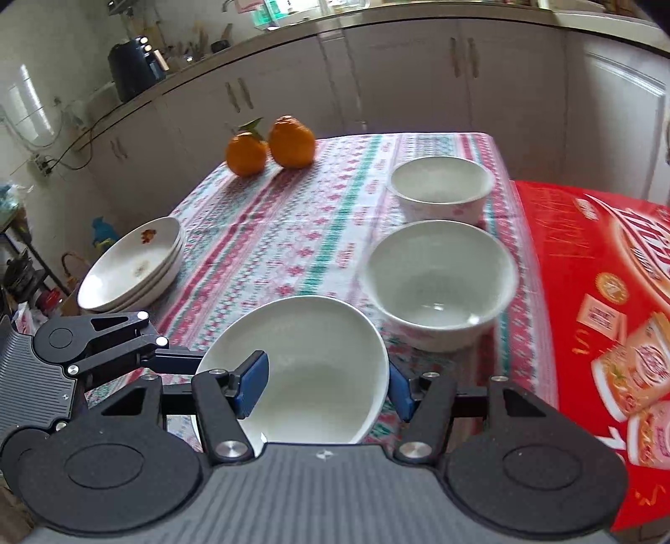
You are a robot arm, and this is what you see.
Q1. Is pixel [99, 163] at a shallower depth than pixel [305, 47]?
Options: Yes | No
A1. No

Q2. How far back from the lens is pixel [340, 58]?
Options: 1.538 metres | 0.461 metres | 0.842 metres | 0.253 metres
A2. 0.842 metres

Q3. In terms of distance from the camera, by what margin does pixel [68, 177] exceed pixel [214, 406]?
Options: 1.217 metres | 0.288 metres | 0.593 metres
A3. 1.217 metres

